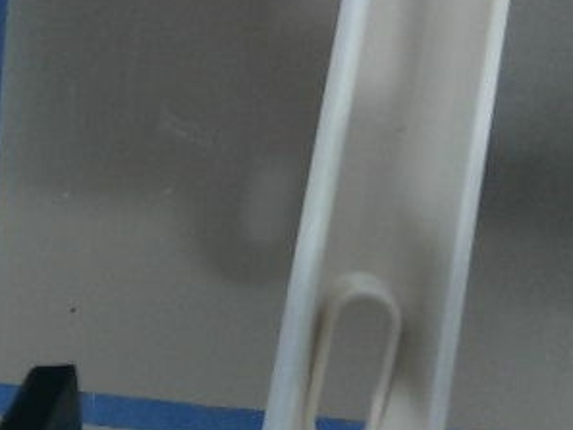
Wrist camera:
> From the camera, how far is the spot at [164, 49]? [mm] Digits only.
233
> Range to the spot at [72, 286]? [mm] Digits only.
248
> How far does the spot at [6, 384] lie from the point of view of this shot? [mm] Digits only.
254
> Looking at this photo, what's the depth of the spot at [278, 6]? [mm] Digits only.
231
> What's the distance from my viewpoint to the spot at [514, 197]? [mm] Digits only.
247
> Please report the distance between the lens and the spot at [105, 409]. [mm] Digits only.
257
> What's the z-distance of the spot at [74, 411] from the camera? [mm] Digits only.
144
